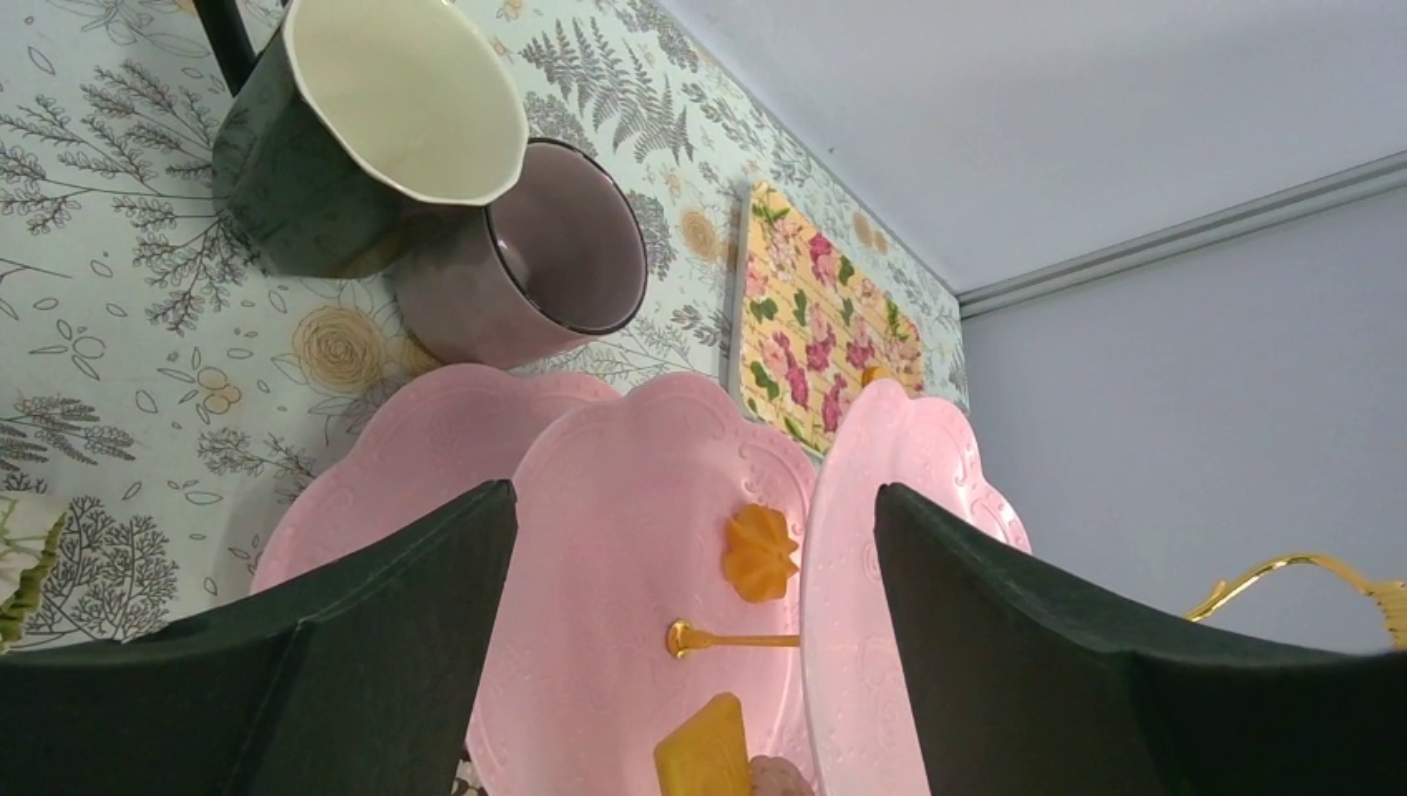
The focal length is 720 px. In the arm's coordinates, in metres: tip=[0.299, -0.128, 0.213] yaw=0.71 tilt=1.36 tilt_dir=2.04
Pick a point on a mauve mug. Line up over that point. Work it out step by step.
Mauve mug: pixel (481, 266)
Going straight down, the gripper lands at: (308, 582)
Gap right in the image ~ 0.014 m
Gap up in the image ~ 0.118 m
Image right, in the arm's axes = (cos(yaw), sin(yaw)) = (cos(0.71), sin(0.71)) = (0.758, 0.652)
Image up, in the arm's axes = (-sin(yaw), cos(yaw)) = (-0.652, 0.758)
Move = gap right * image right + gap up * image up = 0.014 * (0.758, 0.652) + 0.118 * (-0.652, 0.758) = (-0.066, 0.099) m
New position = tip + move = (0.299, -0.128) + (-0.066, 0.099) = (0.233, -0.029) m
Length of the move = sqrt((-0.066)**2 + 0.099**2) = 0.119 m
Lined up before the move (within 0.02 m)? 0.119 >= 0.02, so no
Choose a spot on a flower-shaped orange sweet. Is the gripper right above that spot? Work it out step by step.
Flower-shaped orange sweet: pixel (759, 567)
Going straight down, the gripper lands at: (308, 582)
Gap right in the image ~ 0.135 m
Gap up in the image ~ 0.010 m
Image right, in the arm's axes = (cos(yaw), sin(yaw)) = (cos(0.71), sin(0.71)) = (0.758, 0.652)
Image up, in the arm's axes = (-sin(yaw), cos(yaw)) = (-0.652, 0.758)
Move = gap right * image right + gap up * image up = 0.135 * (0.758, 0.652) + 0.010 * (-0.652, 0.758) = (0.096, 0.096) m
New position = tip + move = (0.299, -0.128) + (0.096, 0.096) = (0.395, -0.032) m
Length of the move = sqrt(0.096**2 + 0.096**2) = 0.136 m
Lined up (within 0.02 m)? 0.136 >= 0.02, so no
